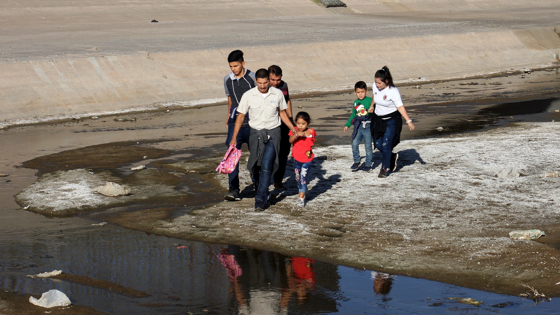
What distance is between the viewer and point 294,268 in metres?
11.7

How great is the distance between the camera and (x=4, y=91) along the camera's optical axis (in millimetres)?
32656

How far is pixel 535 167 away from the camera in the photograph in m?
18.9

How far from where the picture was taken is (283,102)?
1506 centimetres

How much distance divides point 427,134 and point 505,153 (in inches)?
212

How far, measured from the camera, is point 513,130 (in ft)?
84.0

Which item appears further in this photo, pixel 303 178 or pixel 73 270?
pixel 303 178

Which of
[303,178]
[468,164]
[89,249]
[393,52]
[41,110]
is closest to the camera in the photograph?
[89,249]

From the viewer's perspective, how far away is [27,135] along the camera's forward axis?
27.4 metres

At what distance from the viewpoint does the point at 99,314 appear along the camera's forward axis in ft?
31.7

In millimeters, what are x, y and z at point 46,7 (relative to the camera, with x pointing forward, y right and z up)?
(69125, -13139, 8445)

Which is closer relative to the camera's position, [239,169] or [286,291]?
[286,291]

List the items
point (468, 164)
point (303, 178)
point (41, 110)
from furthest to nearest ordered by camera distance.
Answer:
point (41, 110) > point (468, 164) > point (303, 178)

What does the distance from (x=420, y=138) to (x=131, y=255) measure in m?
13.1

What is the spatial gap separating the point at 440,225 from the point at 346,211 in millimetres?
1523

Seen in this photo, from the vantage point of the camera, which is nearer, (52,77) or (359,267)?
(359,267)

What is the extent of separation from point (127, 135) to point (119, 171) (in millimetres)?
7467

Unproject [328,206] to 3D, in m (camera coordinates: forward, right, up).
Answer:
(15.58, 0.61, -0.63)

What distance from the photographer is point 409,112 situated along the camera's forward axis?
3228cm

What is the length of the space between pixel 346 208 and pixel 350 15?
63775 mm

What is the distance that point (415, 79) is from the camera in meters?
46.9

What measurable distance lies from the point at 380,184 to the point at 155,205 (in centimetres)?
349

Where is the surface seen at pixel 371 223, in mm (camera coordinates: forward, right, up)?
(14156, 1057, -765)
